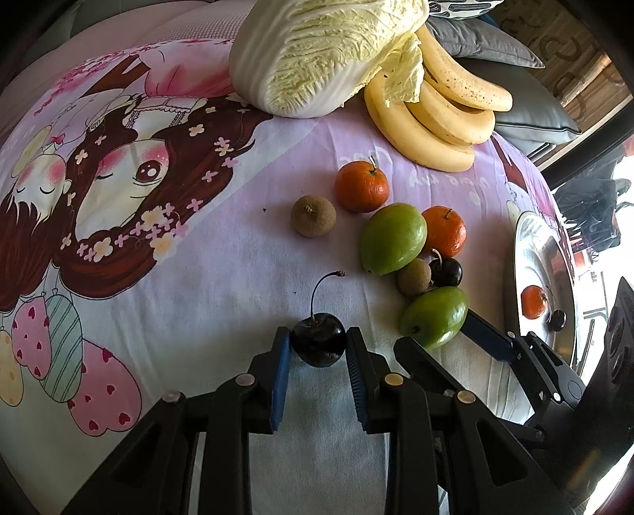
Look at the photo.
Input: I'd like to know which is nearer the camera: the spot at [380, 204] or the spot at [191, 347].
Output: spot at [191, 347]
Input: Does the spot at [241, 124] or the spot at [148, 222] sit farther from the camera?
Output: spot at [241, 124]
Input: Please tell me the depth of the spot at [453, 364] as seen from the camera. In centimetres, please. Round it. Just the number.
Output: 15
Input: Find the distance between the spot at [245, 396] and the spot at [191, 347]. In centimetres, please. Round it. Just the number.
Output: 6
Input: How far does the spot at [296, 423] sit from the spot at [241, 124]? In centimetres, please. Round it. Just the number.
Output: 22
